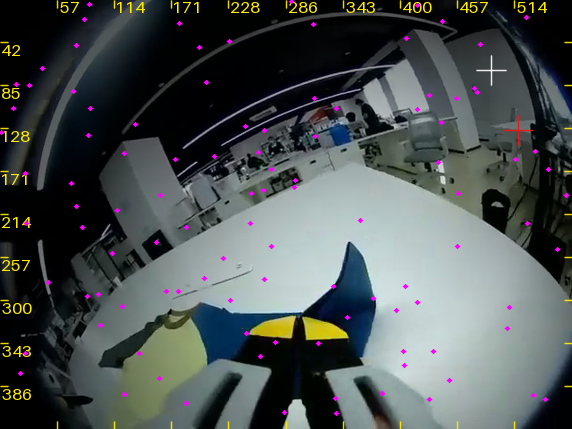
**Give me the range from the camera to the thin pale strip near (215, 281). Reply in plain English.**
The depth of the thin pale strip near (215, 281) is 1.5ft.

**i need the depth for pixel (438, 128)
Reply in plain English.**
From the viewpoint of this photo, pixel (438, 128) is 4.9ft away.

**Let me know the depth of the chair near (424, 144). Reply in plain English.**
By my estimate, the chair near (424, 144) is 5.7ft from the camera.

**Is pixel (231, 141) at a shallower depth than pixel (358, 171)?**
No

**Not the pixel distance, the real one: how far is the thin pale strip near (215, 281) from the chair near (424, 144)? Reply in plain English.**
The chair near (424, 144) lies at a distance from the thin pale strip near (215, 281) of about 8.1ft.

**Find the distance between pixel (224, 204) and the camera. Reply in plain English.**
The camera is separated from pixel (224, 204) by 7.2ft.

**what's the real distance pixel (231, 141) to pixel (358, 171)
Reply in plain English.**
The segment joining pixel (231, 141) and pixel (358, 171) has a length of 19.1ft.

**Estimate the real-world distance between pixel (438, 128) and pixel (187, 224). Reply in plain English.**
The vector from pixel (438, 128) to pixel (187, 224) has a length of 12.2ft.

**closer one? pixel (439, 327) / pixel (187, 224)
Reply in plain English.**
Of pixel (439, 327) and pixel (187, 224), nearest the camera position is pixel (439, 327).

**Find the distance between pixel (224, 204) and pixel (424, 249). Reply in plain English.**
Measured point to point, pixel (224, 204) and pixel (424, 249) are 7.4ft apart.

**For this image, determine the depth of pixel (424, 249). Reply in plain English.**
The camera sees pixel (424, 249) at a depth of 0.8ft.

